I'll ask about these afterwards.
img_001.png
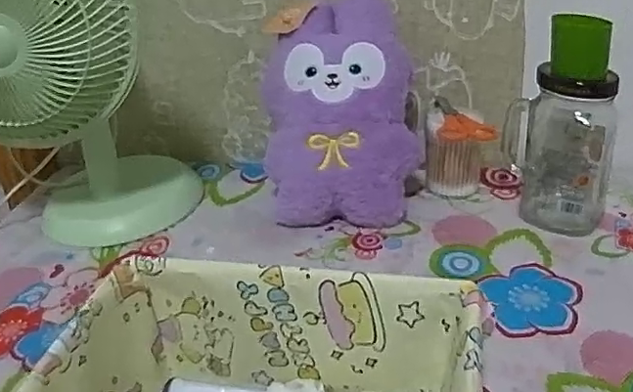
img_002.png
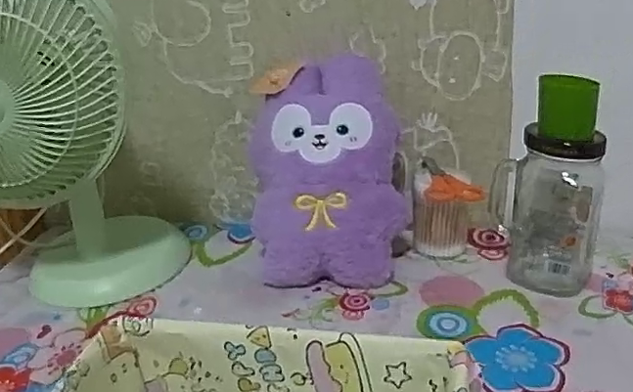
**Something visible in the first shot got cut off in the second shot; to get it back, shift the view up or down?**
Down.

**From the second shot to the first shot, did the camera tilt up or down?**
Down.

